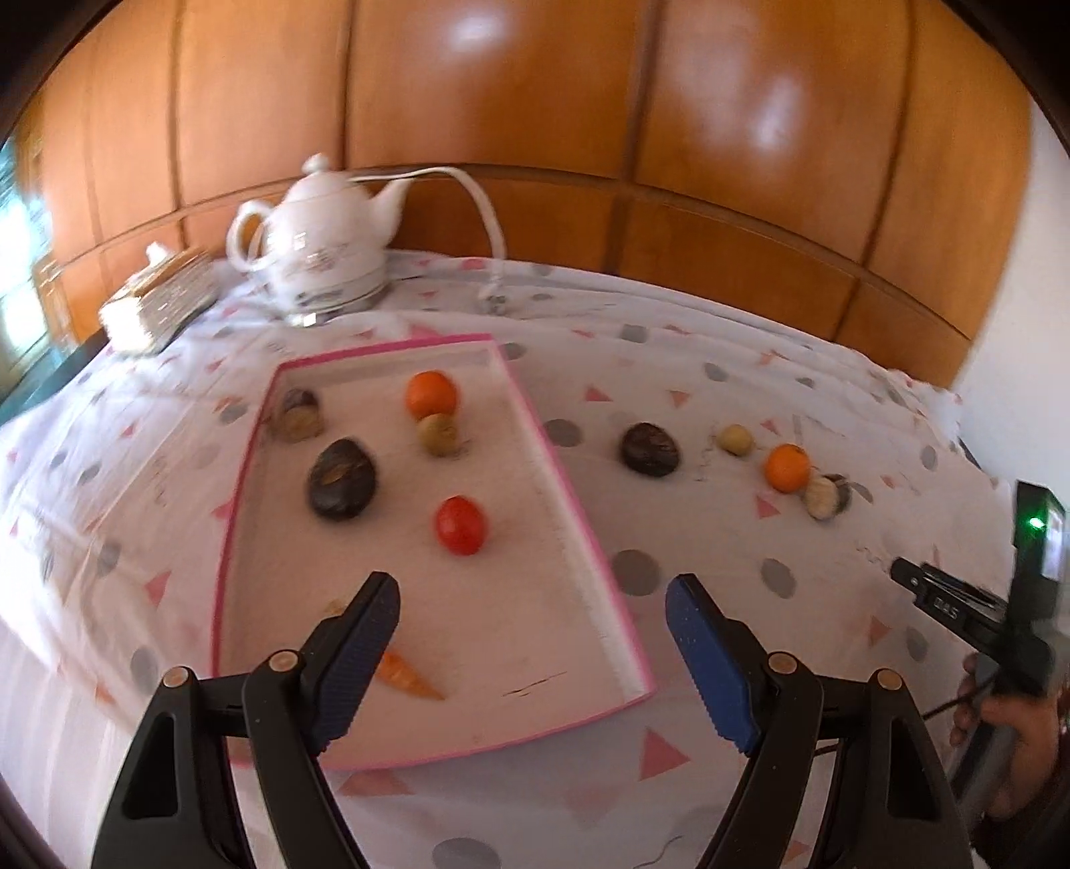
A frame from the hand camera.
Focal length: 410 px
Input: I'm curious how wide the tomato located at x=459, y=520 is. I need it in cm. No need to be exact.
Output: approximately 3 cm
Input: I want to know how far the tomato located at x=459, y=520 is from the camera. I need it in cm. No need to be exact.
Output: approximately 20 cm
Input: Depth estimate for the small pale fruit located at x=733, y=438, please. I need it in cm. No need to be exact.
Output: approximately 31 cm
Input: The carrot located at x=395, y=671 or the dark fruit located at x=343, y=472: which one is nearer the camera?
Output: the carrot
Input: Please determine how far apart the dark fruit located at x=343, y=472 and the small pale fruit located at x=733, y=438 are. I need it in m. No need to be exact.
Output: approximately 0.29 m
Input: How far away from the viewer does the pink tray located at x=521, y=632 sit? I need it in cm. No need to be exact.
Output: approximately 19 cm
